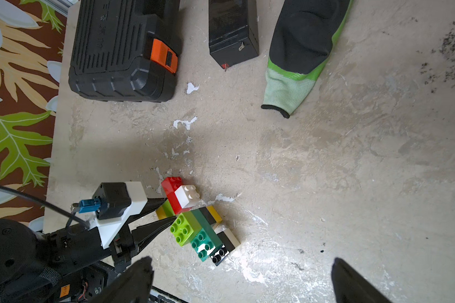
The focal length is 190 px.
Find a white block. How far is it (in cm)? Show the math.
Position in the image: (188, 197)
Edge pixels: (178, 200), (196, 191)
Size in pixels = √((196 − 178)² + (200 − 191)²) = 20 px
True size ≈ 3.4 cm
Distance from the camera = focal length × true size / size in pixels = 190 × 3.4 / 20 = 32.3 cm
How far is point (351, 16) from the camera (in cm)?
25.6
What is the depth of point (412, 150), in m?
0.219
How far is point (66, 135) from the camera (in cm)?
56.8
